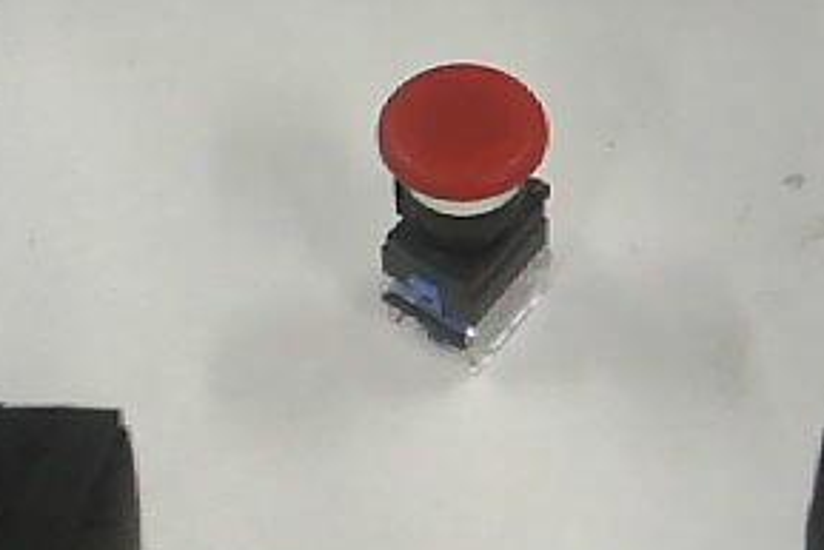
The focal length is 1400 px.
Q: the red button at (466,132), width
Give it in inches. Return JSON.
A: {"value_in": 1.5}
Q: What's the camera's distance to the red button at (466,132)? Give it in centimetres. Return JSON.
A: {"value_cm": 30.9}
